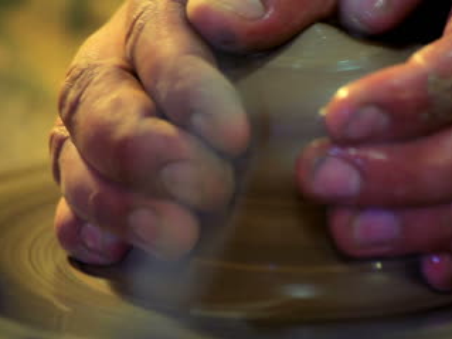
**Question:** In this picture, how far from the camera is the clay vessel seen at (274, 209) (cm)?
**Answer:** Approximately 37.5 cm.

